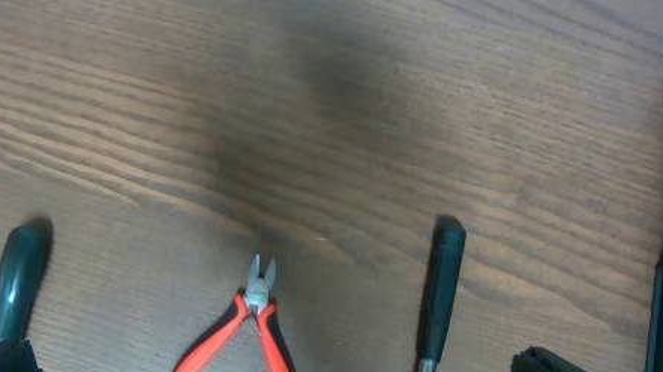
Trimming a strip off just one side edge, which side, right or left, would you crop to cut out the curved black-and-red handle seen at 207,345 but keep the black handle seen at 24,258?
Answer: Right.
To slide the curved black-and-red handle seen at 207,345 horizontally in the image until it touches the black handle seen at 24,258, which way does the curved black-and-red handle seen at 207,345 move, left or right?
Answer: Left.
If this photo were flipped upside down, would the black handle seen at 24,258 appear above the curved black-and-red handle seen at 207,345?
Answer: No.
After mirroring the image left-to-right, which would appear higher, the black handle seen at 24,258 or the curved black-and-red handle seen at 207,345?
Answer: The black handle.
